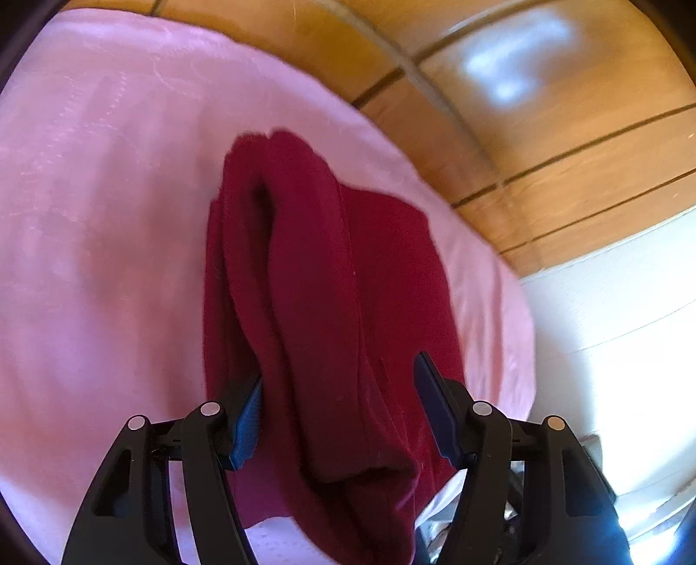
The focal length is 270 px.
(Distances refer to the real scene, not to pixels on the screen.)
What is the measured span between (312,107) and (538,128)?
467 millimetres

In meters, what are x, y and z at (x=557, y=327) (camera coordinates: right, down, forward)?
(0.985, 0.183, 0.969)

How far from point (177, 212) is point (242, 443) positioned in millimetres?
168

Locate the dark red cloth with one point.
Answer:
(330, 279)

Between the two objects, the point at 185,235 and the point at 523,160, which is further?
the point at 523,160

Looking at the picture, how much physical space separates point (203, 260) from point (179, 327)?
0.05 meters

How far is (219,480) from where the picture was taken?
4.7 cm

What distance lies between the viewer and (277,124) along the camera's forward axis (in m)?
0.26

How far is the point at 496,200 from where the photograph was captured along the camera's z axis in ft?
2.06

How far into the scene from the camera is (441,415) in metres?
0.08

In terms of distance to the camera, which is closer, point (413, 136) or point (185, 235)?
point (185, 235)

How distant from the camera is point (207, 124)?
0.19 m

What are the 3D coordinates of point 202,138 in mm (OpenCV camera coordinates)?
(-130, -133, 187)

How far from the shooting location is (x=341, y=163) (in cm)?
32.1

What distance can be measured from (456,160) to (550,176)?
0.961 ft

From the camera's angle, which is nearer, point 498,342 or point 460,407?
point 460,407

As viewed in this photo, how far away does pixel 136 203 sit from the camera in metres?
0.14

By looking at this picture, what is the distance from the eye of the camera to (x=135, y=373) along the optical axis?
120 millimetres
